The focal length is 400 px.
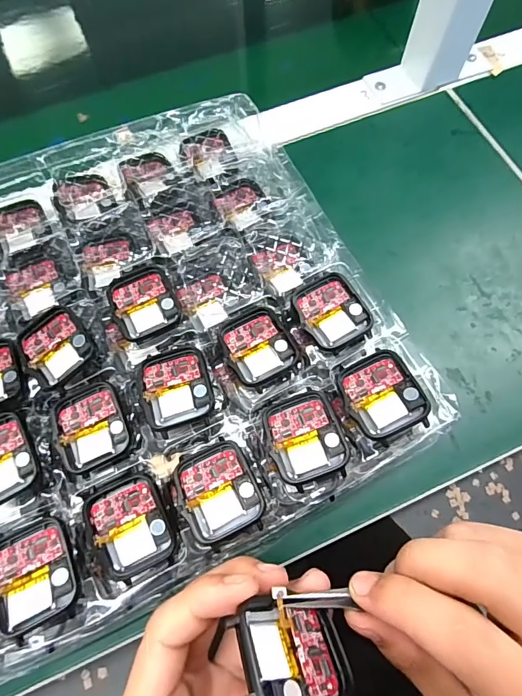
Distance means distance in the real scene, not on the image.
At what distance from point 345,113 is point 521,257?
0.195 meters

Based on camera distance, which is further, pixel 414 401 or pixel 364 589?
pixel 414 401

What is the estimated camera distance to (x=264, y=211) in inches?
10.53

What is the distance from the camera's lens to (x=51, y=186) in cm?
27.9

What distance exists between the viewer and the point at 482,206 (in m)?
0.322

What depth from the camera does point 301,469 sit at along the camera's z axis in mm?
202

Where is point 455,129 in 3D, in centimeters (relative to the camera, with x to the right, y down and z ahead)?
(17.2, -19.3, 35.2)

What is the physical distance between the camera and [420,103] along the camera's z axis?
0.364 m

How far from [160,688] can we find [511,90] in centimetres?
50.7

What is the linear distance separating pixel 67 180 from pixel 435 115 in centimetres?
31.6

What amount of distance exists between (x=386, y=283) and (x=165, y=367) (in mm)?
184

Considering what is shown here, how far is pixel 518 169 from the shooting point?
335 mm

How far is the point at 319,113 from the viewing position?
0.359 m

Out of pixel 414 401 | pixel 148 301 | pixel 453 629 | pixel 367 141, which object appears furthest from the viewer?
pixel 367 141

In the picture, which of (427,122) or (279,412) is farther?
(427,122)

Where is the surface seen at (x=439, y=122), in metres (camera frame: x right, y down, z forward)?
(0.159, -0.200, 0.354)

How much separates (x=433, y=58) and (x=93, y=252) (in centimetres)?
32.6

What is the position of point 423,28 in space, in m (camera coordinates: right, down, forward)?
(0.138, -0.270, 0.337)

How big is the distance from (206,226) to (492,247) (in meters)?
0.224

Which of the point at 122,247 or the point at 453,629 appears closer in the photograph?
the point at 453,629

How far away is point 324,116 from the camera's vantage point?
1.172 feet

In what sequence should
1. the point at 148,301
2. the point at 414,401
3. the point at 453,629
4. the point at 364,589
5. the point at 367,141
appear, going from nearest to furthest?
the point at 453,629
the point at 364,589
the point at 414,401
the point at 148,301
the point at 367,141

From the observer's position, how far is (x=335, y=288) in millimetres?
240
